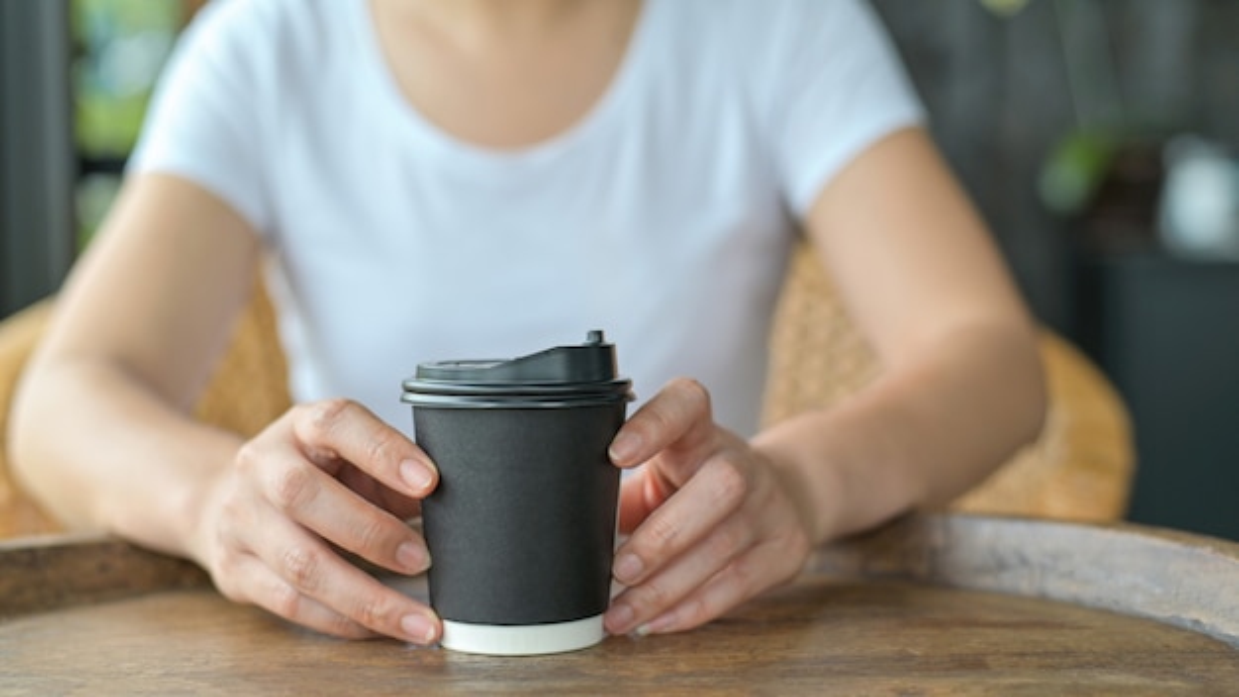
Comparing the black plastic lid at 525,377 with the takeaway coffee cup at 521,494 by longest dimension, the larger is the takeaway coffee cup.
